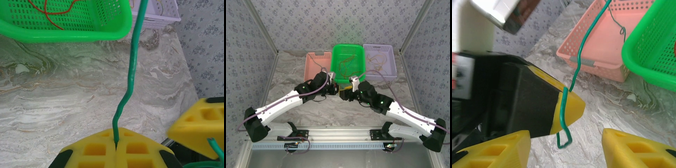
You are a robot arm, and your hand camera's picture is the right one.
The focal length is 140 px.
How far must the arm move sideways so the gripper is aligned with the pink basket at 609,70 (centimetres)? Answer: 10.8 centimetres right
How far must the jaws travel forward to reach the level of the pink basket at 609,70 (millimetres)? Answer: 240 millimetres
